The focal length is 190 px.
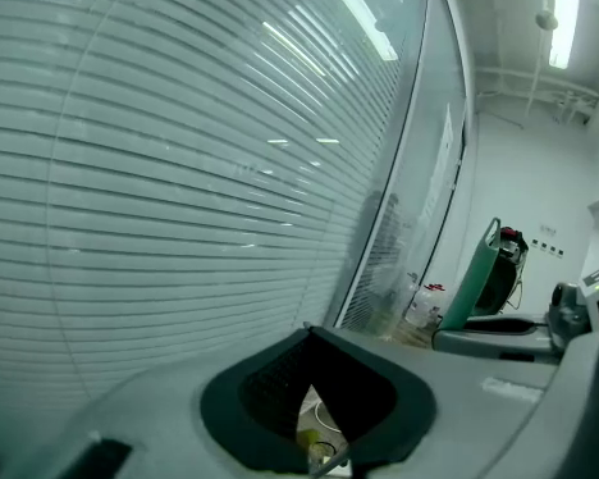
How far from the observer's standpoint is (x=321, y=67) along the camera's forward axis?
27.9 cm

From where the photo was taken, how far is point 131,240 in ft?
0.624

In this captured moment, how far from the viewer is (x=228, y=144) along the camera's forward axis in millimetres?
236

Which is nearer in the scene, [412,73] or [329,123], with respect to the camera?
[329,123]

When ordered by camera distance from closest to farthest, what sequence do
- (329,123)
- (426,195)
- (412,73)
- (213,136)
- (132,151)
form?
1. (132,151)
2. (213,136)
3. (329,123)
4. (412,73)
5. (426,195)

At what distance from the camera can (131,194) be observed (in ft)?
0.576

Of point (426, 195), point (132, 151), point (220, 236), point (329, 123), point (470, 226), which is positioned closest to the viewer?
point (132, 151)

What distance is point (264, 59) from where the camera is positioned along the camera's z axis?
0.702 ft

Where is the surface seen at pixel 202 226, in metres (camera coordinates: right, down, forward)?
(-0.135, -0.019, 0.253)

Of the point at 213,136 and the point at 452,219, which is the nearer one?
the point at 213,136

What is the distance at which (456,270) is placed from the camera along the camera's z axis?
2.117 meters

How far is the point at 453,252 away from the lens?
2.135 meters

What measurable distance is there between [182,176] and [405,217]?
2.736 feet

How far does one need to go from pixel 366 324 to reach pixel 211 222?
1.001m

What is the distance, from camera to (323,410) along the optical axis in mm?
823

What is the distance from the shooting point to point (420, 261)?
1.388 meters

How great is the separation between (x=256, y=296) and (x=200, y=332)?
126 mm

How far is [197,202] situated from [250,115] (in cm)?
14.2

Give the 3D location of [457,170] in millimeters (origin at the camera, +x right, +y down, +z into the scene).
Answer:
(2069, -895, 2028)

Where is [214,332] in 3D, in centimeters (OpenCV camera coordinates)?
(-16.1, 17.6, 32.8)

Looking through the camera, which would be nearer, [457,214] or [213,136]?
[213,136]

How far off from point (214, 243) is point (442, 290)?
2763 mm

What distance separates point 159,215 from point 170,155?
0.074 metres
